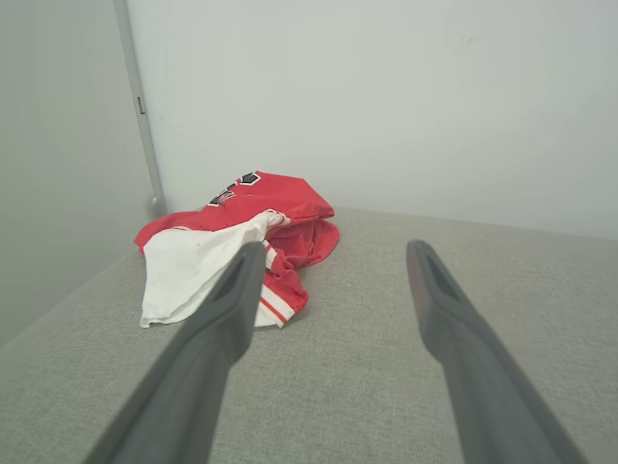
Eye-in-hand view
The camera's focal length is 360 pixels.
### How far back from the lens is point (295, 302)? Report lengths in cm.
30.7 cm

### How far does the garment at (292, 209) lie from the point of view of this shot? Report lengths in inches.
15.0 in

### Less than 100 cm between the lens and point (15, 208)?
yes

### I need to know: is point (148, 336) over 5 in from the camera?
yes

